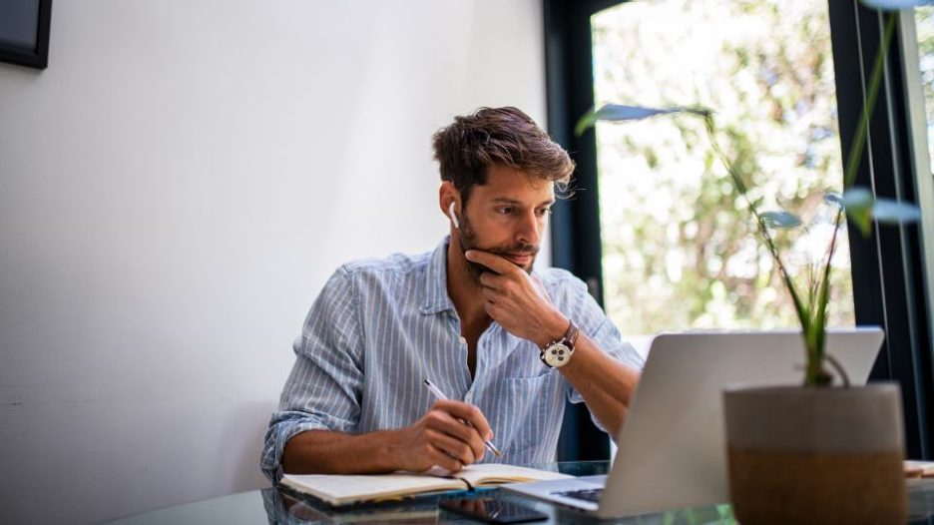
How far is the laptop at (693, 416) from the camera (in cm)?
73.1
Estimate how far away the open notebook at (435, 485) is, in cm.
100.1
